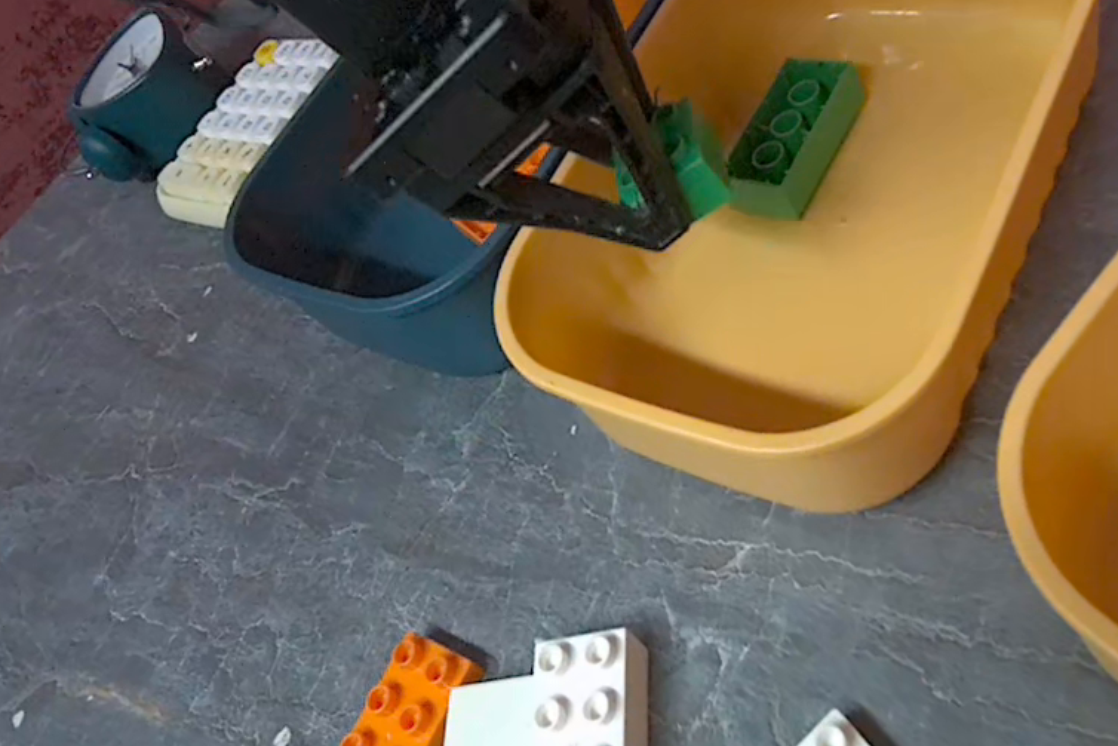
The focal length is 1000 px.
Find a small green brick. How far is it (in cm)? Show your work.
Position in the image: (814, 100)
Endpoints: (751, 213), (833, 62)
Apparent span = sqrt((833 - 751)^2 + (213 - 62)^2) = 172 px
Physical span: about 7.3 cm
Distance from the camera = focal length * physical span / apparent span = 1000 * 7.3 / 172 = 42.4 cm
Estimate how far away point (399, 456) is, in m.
0.415
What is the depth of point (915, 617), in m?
0.299
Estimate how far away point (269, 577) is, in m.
0.407
